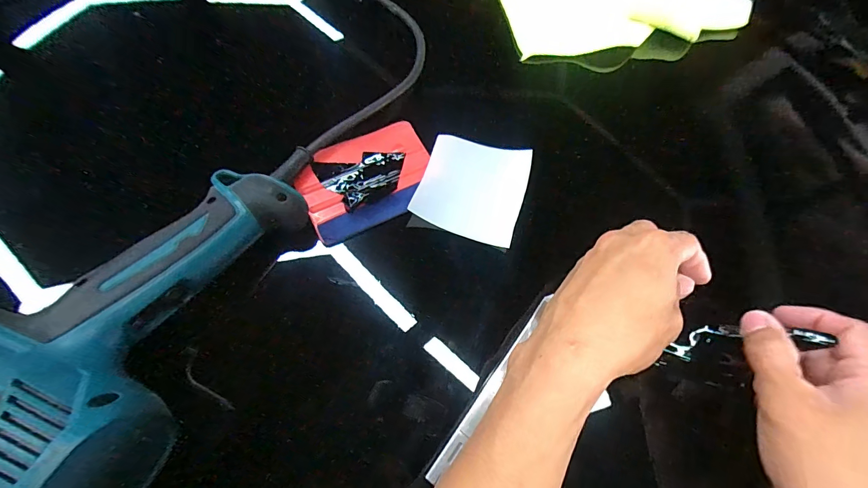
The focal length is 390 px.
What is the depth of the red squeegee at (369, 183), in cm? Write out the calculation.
Edge pixels: (308, 212), (429, 154)
Actual span ~ 9.8 cm
Span in the image = sqrt((429 - 308)**2 + (212 - 154)**2) = 134 px
Depth = focal length * actual span / span in the image = 390 * 9.8 / 134 = 28.5 cm
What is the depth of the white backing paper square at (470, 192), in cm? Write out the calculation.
Edge pixels: (424, 172), (523, 202)
Actual span ~ 7.7 cm
Span in the image = sqrt((523 - 424)**2 + (202 - 172)**2) = 103 px
Depth = focal length * actual span / span in the image = 390 * 7.7 / 103 = 29.2 cm
